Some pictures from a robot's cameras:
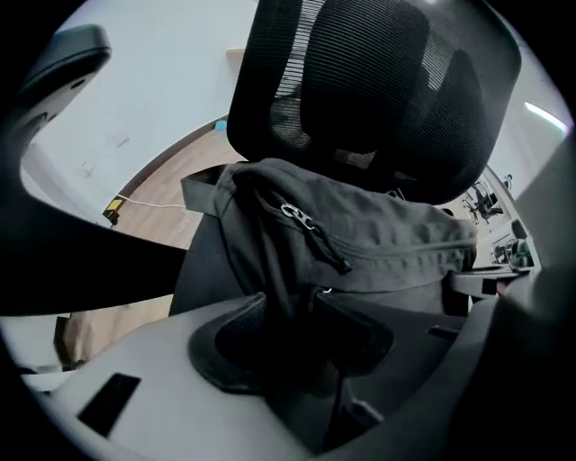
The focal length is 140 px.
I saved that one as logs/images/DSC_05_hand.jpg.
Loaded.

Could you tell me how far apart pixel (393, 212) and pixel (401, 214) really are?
16 millimeters

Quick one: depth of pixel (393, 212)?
166 millimeters

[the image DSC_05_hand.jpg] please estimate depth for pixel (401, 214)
165 millimeters

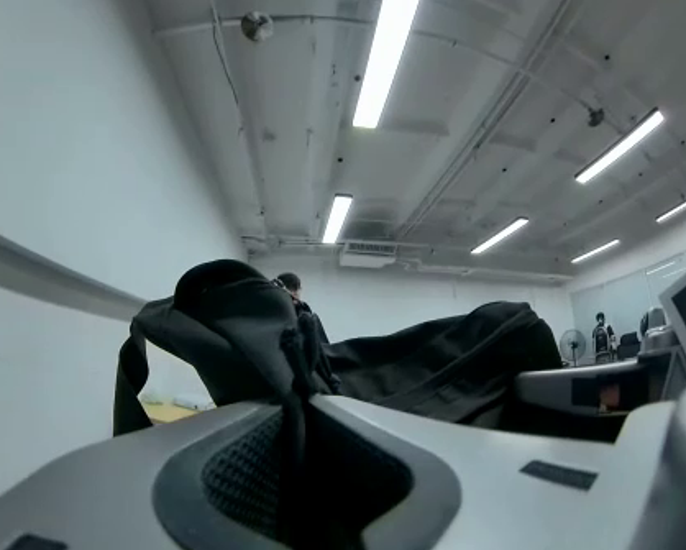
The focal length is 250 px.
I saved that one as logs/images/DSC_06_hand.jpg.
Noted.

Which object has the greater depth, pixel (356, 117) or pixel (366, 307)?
Pixel (366, 307)

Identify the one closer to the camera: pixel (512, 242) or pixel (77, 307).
Pixel (77, 307)

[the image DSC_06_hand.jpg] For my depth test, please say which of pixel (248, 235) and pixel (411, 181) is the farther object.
Pixel (248, 235)

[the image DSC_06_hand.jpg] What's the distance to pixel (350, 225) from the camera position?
4187 millimeters

